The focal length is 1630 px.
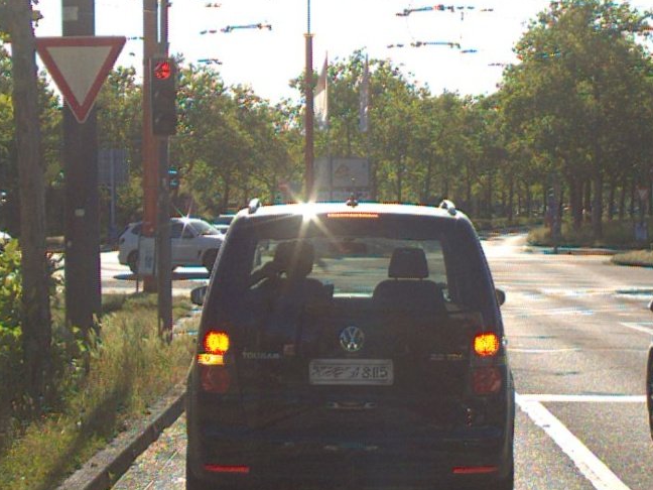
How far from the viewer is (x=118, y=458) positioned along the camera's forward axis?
32.5ft

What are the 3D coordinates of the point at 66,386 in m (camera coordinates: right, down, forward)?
(-2.07, 1.07, 13.00)

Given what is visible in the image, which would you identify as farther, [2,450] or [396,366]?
[2,450]

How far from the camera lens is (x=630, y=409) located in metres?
13.8

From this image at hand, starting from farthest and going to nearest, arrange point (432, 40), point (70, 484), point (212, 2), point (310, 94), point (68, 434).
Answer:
point (310, 94) > point (212, 2) > point (432, 40) > point (68, 434) > point (70, 484)

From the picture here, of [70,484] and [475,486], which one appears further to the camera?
[70,484]

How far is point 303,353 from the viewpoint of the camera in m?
8.04

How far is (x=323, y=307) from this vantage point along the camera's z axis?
9.85m

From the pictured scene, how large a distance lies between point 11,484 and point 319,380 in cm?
175

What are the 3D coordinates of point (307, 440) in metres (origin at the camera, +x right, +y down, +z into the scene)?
(-0.09, 0.91, 8.00)

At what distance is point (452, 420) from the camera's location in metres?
7.97

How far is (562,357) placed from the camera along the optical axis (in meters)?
19.4

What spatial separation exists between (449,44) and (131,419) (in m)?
25.7

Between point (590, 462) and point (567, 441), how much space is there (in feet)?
4.08

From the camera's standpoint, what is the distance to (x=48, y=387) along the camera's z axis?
40.1ft

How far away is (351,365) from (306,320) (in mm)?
309

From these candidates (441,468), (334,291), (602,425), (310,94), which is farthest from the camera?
(310,94)

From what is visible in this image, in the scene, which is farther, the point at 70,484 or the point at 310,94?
the point at 310,94

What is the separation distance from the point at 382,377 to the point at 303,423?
0.44 meters

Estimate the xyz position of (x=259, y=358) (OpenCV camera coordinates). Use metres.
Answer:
(-0.33, 0.54, 8.08)

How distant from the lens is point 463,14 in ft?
119

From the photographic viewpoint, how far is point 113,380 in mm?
13099

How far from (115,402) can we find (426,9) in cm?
1890
